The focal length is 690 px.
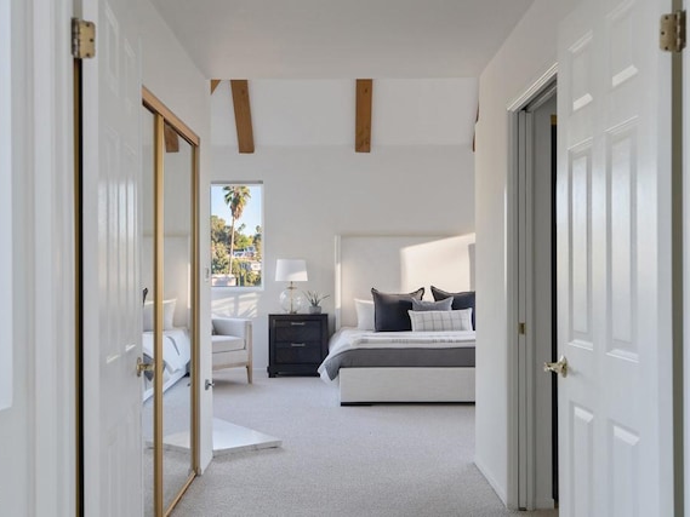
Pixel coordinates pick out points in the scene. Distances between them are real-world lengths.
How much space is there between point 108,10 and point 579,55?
1.42 m

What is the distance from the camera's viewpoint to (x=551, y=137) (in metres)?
3.59

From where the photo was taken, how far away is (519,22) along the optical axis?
10.8ft

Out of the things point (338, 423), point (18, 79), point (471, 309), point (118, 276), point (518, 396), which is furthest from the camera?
point (471, 309)

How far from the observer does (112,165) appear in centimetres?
188

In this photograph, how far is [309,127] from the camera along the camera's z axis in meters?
7.86

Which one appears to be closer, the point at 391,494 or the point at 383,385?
the point at 391,494

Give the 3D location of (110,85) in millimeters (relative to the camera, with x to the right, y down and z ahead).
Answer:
(-636, -472, 1862)

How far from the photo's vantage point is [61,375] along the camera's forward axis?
158cm

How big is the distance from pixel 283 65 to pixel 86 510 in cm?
302

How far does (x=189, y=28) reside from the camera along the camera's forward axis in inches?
133

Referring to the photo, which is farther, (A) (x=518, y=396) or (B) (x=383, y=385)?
(B) (x=383, y=385)

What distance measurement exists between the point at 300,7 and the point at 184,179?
1.22m

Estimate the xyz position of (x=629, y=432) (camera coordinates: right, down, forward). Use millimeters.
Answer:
(733, 449, 1790)

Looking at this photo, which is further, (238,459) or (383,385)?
(383,385)

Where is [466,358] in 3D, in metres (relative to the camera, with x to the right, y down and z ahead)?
(1.06, 0.88, 6.04)

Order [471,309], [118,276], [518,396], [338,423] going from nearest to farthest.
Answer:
[118,276] < [518,396] < [338,423] < [471,309]

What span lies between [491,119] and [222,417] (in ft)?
10.8

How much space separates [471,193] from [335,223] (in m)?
1.61

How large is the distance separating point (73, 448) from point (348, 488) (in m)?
2.46

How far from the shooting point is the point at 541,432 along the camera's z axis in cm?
355

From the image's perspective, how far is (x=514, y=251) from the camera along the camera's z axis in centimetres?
350

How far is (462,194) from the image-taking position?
8014mm
